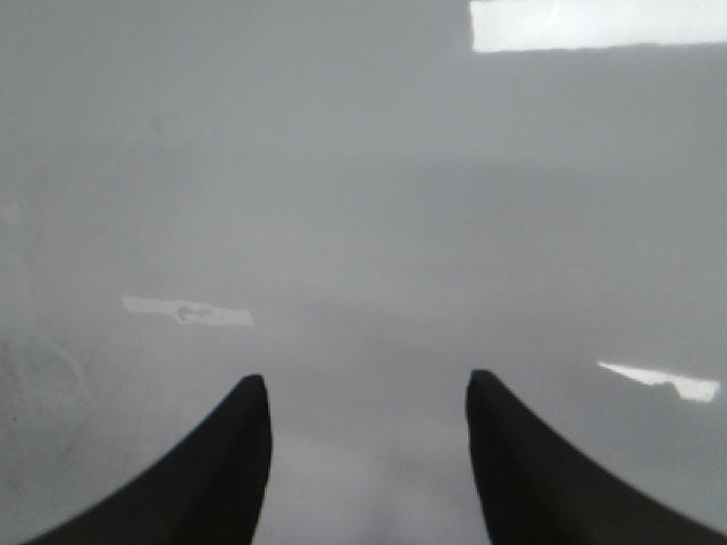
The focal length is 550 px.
(1) What's the z-distance of the spot at pixel (439, 526) from the camera? Answer in a sentence.
Solution: The spot at pixel (439, 526) has a depth from the camera of 22.1 centimetres.
(2) In this picture, how far from the camera is the spot at pixel (549, 40)? Answer in a sentence.
Solution: The camera is separated from the spot at pixel (549, 40) by 21.6 centimetres.
(3) How far back from the lens is the spot at pixel (237, 234)? Answer in a sentence.
Solution: From the viewpoint of this photo, the spot at pixel (237, 234) is 24.6 centimetres away.
(4) At what distance from the camera does the spot at pixel (285, 315) appear? Answer in a sentence.
Solution: In camera coordinates, the spot at pixel (285, 315) has a depth of 24.2 centimetres.
(5) i need the depth for the spot at pixel (63, 208)
Tell me briefly.
Solution: The depth of the spot at pixel (63, 208) is 26.8 centimetres.
(6) What is the true 3D distance from the spot at pixel (439, 526) to the spot at pixel (63, 208)? Answer in a sentence.
Solution: The distance separating the spot at pixel (439, 526) and the spot at pixel (63, 208) is roughly 22.2 centimetres.
